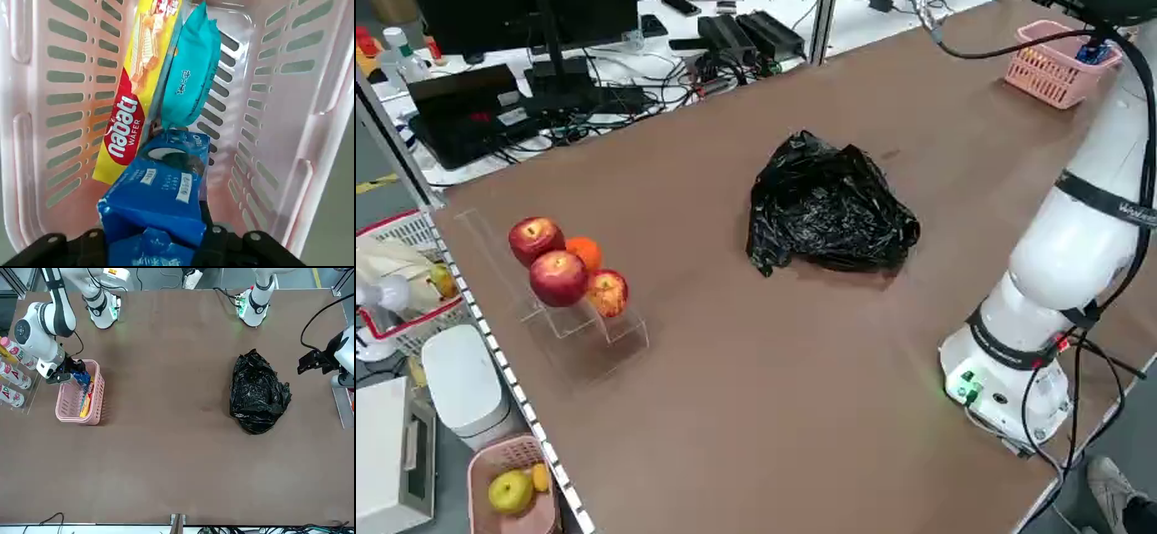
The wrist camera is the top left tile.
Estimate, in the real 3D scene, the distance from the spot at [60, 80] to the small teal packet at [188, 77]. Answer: 11.4 centimeters.
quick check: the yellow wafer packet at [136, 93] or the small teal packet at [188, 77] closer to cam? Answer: The yellow wafer packet.
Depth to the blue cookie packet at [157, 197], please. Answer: 12.5 centimeters.
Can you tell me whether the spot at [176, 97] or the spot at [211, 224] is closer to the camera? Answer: The spot at [211, 224].
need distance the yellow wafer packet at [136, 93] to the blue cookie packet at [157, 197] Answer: 8.8 centimeters.
